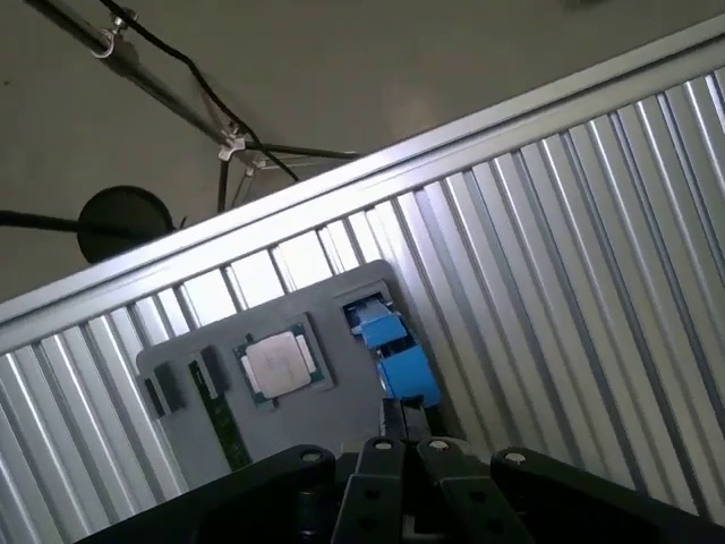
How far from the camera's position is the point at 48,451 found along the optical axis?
34.0 centimetres

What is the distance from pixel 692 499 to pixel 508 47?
43.52 inches

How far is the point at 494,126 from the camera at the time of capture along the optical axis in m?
0.35

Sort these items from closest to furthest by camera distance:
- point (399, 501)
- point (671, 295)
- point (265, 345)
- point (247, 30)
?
point (399, 501)
point (265, 345)
point (671, 295)
point (247, 30)

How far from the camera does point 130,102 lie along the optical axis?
111.7 cm

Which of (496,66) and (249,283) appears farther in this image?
(496,66)

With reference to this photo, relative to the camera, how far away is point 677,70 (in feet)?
1.13

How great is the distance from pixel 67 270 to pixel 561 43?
54.68 inches

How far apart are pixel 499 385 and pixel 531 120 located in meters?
0.21

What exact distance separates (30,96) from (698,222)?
140.0 cm

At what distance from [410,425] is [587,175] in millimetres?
287

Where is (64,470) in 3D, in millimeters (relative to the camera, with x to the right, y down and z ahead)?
(-229, 148, 340)

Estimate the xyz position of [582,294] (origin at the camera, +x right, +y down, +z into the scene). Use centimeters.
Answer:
(17.2, 1.2, 34.8)

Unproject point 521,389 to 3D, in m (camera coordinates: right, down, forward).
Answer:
(0.125, 0.087, 0.350)

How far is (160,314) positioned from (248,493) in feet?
0.90

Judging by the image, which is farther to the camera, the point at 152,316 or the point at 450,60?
the point at 450,60

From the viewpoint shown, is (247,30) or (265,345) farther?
(247,30)

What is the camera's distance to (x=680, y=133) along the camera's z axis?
13.67 inches

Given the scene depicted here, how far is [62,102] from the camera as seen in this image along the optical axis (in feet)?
3.66

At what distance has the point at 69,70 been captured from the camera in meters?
1.11

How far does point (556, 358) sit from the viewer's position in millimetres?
349

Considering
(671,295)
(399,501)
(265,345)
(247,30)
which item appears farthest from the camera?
(247,30)

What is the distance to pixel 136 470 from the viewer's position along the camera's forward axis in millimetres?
341
